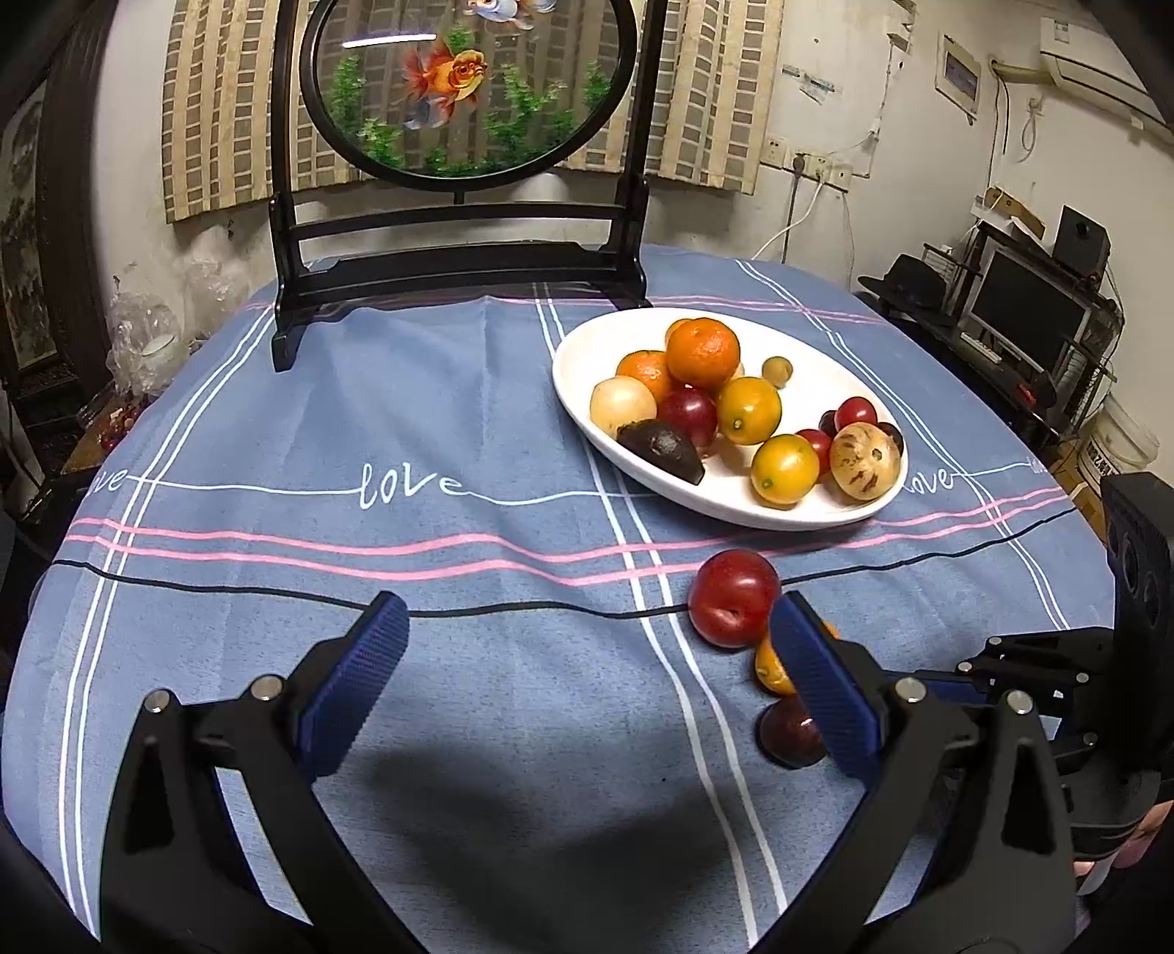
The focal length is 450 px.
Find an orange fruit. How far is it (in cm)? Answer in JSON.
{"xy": [703, 349], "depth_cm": 24.4}
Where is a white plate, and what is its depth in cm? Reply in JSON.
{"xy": [593, 349], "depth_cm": 32.7}
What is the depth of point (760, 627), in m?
0.165
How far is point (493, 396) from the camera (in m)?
0.293
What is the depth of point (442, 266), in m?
0.389
